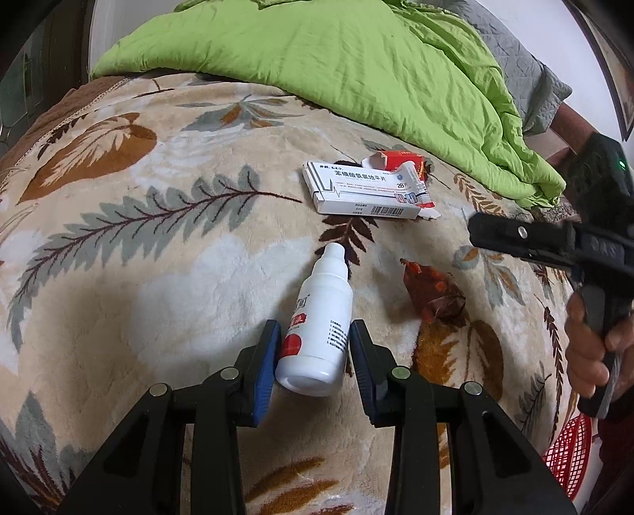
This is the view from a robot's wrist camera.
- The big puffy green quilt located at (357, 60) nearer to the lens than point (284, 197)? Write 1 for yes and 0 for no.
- 0
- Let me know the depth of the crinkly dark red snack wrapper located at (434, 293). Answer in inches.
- That's 5.6 inches.
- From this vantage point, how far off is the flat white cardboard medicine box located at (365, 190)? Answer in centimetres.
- 20.3 centimetres or so.
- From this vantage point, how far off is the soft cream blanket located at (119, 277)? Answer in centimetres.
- Close to 10.8 centimetres.
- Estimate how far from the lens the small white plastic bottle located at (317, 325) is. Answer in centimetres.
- Looks like 10.3 centimetres.
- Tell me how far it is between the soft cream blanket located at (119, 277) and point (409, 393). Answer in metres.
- About 0.154 metres apart.
